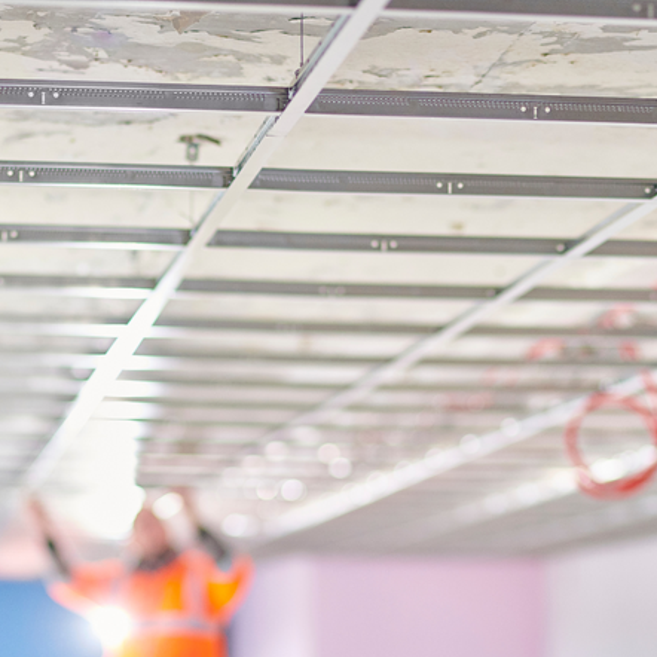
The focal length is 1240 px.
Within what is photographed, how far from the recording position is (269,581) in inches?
598

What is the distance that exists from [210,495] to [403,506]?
1.70 m

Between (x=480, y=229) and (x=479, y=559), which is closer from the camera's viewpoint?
(x=480, y=229)

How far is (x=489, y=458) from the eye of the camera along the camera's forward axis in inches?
336

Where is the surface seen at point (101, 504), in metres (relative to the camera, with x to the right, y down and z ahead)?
(-1.87, 1.45, 10.25)

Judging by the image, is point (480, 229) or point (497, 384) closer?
point (480, 229)

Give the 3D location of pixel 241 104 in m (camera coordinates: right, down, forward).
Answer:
(-0.23, -0.60, 3.38)

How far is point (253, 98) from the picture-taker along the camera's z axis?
11.1 ft

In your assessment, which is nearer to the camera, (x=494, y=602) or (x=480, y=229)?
(x=480, y=229)

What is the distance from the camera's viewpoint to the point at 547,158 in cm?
396

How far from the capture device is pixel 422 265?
4.99m

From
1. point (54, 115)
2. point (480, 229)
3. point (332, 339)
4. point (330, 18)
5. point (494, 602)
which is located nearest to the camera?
point (330, 18)

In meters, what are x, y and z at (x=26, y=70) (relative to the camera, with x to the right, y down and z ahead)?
(-0.82, -0.70, 3.40)

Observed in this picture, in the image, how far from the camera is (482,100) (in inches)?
134

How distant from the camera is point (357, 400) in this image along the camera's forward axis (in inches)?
281

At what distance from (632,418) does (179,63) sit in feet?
15.4

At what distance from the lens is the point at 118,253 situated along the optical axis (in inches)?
189

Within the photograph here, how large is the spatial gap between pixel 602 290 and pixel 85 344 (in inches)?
93.0

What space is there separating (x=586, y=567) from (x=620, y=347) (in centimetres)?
779

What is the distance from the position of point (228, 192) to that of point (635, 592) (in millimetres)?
9368

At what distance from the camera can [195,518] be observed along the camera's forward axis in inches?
259

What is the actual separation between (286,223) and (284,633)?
10683mm

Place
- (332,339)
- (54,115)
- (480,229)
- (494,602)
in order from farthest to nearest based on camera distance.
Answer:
(494,602)
(332,339)
(480,229)
(54,115)
